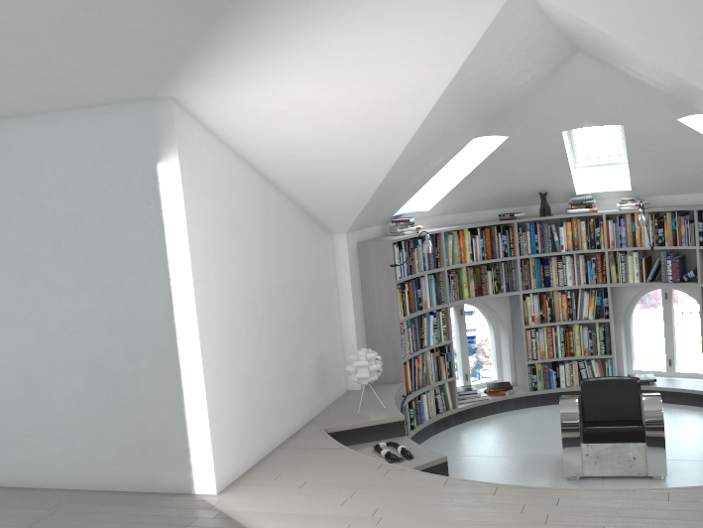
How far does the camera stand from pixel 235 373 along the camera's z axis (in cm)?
618

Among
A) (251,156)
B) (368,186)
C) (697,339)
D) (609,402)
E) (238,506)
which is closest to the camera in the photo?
(238,506)

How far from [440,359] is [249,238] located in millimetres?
3309

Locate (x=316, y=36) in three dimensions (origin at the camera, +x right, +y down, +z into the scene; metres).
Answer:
(-0.19, -1.24, 4.78)

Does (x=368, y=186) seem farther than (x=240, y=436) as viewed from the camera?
Yes

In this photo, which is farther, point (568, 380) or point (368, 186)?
point (568, 380)

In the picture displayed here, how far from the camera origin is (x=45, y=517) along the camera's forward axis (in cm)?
573

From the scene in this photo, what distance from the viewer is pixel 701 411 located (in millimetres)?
8861

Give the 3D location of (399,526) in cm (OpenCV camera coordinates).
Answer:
(27, 150, 504)

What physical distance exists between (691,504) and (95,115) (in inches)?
172

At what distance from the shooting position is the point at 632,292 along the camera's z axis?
31.5ft

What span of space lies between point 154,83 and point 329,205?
2.31 meters

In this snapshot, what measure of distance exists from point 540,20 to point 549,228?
437cm

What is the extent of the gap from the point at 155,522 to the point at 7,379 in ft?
5.52

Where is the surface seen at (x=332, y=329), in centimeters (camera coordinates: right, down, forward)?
(-17, 59, 799)

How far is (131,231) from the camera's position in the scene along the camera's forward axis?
5.79 meters

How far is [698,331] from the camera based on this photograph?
1230 inches

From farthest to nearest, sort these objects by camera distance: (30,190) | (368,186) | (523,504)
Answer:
(368,186) → (30,190) → (523,504)

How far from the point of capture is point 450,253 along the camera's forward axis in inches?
359

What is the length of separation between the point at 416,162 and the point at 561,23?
1940 mm

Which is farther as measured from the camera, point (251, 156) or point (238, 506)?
point (251, 156)

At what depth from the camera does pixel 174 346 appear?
5803mm

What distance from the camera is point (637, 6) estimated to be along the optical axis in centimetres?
437
